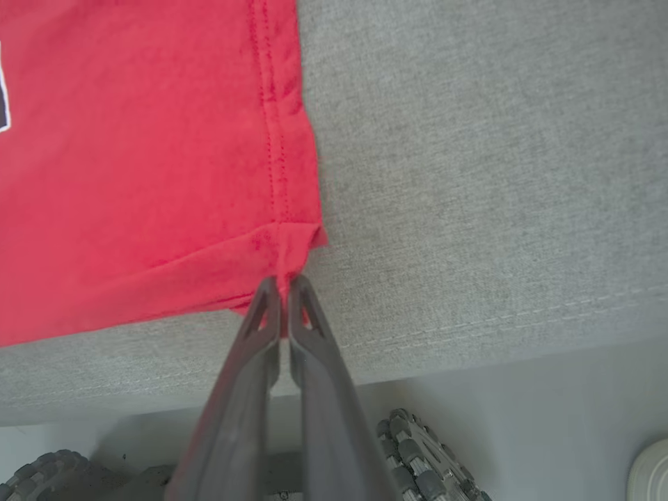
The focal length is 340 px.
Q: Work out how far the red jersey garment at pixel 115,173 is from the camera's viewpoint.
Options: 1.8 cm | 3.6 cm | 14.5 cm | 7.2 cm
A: 14.5 cm
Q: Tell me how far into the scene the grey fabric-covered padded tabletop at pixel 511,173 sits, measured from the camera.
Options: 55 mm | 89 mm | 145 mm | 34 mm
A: 145 mm
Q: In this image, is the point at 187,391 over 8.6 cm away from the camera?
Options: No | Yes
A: Yes
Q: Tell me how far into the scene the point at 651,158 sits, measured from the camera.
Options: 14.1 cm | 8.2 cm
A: 14.1 cm
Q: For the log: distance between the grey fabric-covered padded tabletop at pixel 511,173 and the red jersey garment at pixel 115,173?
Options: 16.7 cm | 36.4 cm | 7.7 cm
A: 16.7 cm
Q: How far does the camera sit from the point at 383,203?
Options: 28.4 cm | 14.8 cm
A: 14.8 cm
